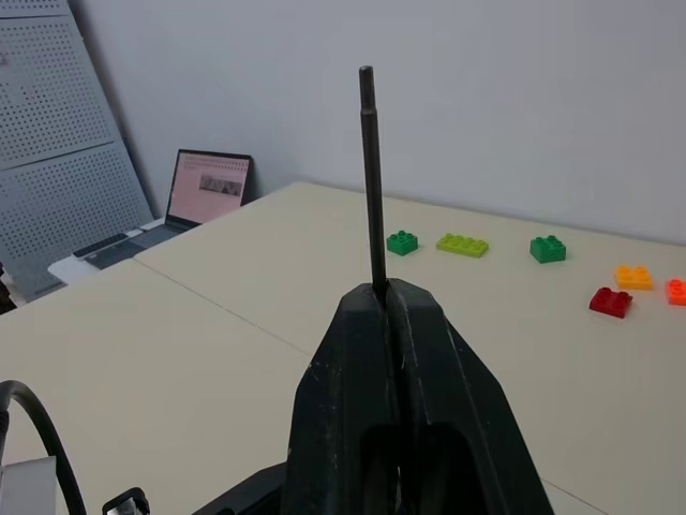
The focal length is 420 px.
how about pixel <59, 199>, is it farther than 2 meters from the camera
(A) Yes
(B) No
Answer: B
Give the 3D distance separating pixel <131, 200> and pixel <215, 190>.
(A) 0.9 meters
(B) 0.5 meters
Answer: B
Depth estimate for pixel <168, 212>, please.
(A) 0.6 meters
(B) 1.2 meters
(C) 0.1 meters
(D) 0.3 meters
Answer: B
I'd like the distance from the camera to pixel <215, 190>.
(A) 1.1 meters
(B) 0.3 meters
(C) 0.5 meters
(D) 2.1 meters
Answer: A
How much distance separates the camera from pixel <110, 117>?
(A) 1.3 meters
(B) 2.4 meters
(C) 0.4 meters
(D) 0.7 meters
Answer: A
